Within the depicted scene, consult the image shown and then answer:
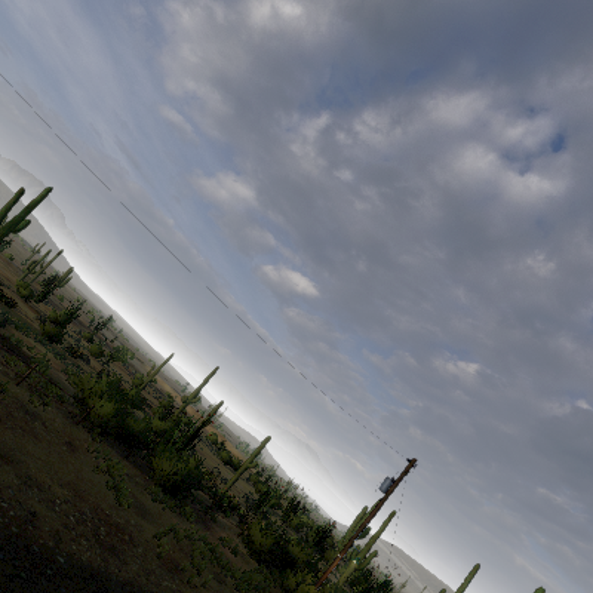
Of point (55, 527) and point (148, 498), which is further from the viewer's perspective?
point (148, 498)

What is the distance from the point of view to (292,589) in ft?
59.3

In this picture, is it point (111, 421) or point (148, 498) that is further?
point (111, 421)

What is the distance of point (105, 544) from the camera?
10085 millimetres

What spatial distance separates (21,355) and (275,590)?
49.8 feet

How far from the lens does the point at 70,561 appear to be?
807 cm

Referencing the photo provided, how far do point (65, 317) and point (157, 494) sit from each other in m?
48.3

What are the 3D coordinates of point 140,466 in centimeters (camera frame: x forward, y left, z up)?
(1881, 652, -714)

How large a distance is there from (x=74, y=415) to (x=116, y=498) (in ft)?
15.4

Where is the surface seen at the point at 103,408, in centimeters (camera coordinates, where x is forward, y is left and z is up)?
(1675, 713, -419)

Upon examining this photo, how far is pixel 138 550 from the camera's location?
37.0 ft

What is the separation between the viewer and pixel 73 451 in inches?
542

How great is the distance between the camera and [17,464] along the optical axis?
9.88 meters

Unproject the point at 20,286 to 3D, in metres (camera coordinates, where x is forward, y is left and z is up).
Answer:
(56.73, 34.01, 0.93)

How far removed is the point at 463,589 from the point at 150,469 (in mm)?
35723

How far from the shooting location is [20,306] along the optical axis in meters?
45.2

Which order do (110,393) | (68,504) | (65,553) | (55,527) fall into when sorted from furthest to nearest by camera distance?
(110,393) > (68,504) > (55,527) > (65,553)

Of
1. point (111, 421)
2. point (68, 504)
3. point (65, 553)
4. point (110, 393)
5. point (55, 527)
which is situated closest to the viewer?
point (65, 553)

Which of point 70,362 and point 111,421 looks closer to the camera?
point 111,421

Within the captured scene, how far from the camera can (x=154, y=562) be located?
11.5 m

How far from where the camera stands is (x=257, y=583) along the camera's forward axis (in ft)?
57.1

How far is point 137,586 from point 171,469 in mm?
8294

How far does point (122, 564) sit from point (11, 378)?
27.4 ft
